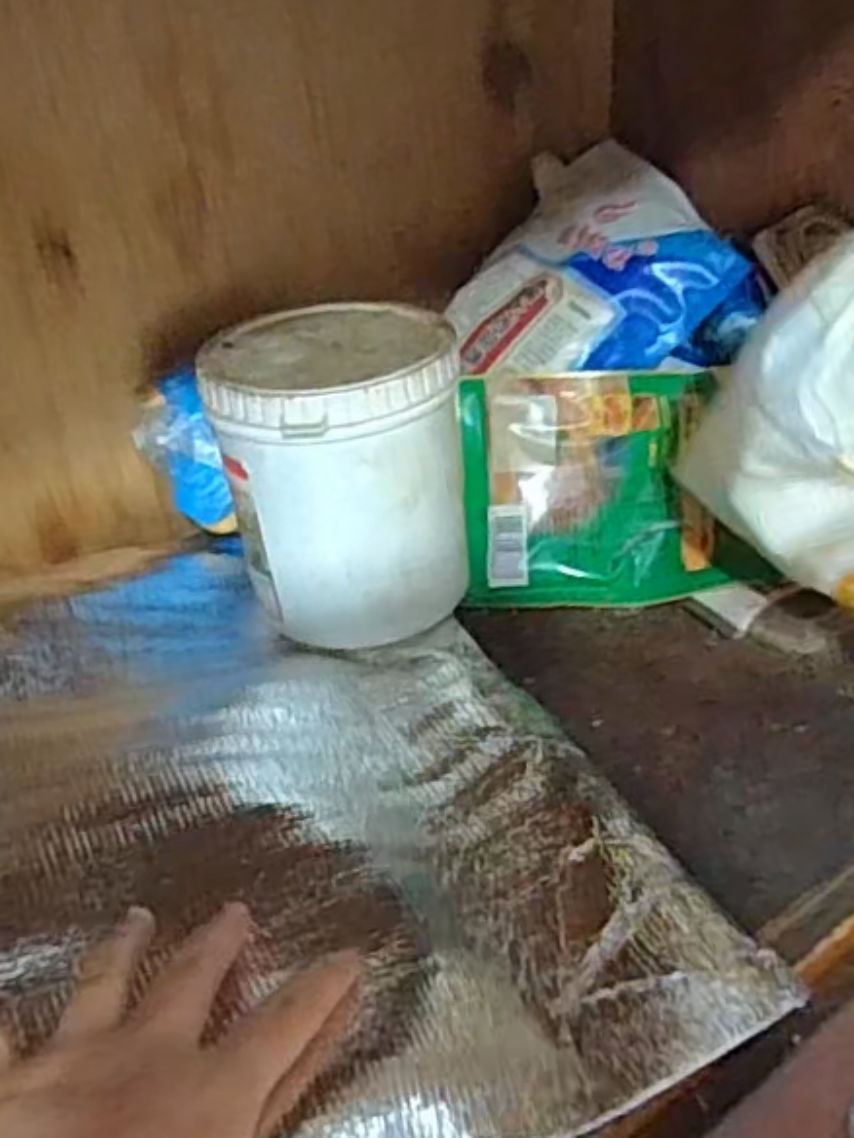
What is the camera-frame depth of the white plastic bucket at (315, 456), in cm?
51.8
